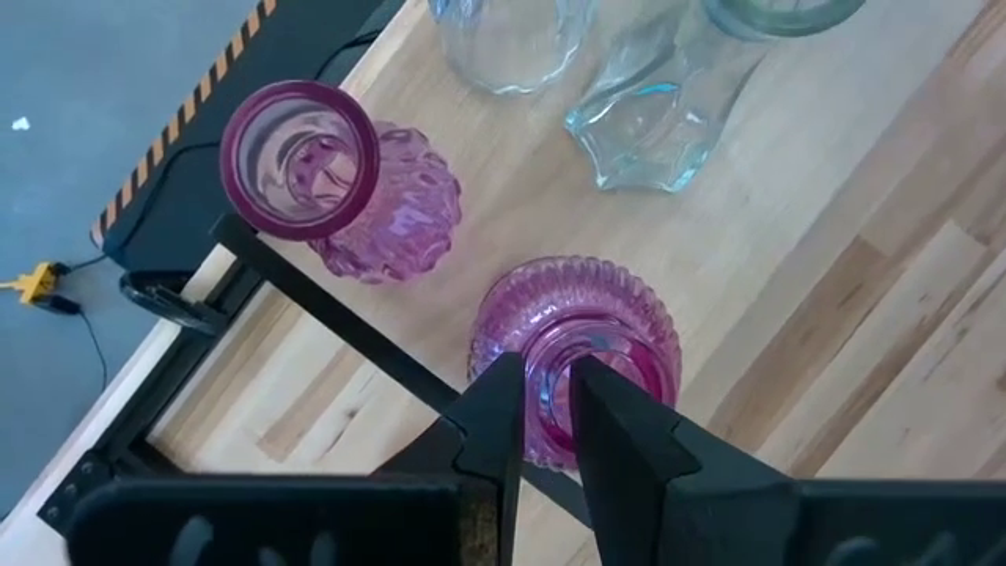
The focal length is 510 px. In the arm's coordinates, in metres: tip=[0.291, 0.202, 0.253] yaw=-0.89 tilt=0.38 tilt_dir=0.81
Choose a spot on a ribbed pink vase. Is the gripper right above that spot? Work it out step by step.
Ribbed pink vase: at (577, 349)
Where the gripper would land: (553, 376)
Gap right in the image: about 0.005 m
Gap up in the image: about 0.005 m
Image right, in the arm's axes = (cos(yaw), sin(yaw)) = (cos(-0.89), sin(-0.89)) = (0.629, -0.777)
Image up, in the arm's axes = (-sin(yaw), cos(yaw)) = (0.777, 0.629)
Move = gap right * image right + gap up * image up = 0.005 * (0.629, -0.777) + 0.005 * (0.777, 0.629) = (0.007, -0.001) m
Target = tip + move = (0.291, 0.202) + (0.007, -0.001) = (0.298, 0.201) m
Distance to move = sqrt(0.007^2 + (-0.001)^2) = 0.007 m
Lined up (within 0.02 m)? 0.007 < 0.02, so yes
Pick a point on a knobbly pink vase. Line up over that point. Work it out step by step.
Knobbly pink vase: at (349, 183)
Where the gripper would land: (553, 376)
Gap right in the image: about -0.047 m
Gap up in the image: about 0.043 m
Image right, in the arm's axes = (cos(yaw), sin(yaw)) = (cos(-0.89), sin(-0.89)) = (0.629, -0.777)
Image up, in the arm's axes = (-sin(yaw), cos(yaw)) = (0.777, 0.629)
Move = gap right * image right + gap up * image up = -0.047 * (0.629, -0.777) + 0.043 * (0.777, 0.629) = (0.004, 0.064) m
Target = tip + move = (0.291, 0.202) + (0.004, 0.064) = (0.295, 0.266) m
Distance to move = sqrt(0.004^2 + 0.064^2) = 0.064 m
Lined up already (within 0.02 m)? 0.064 >= 0.02, so no
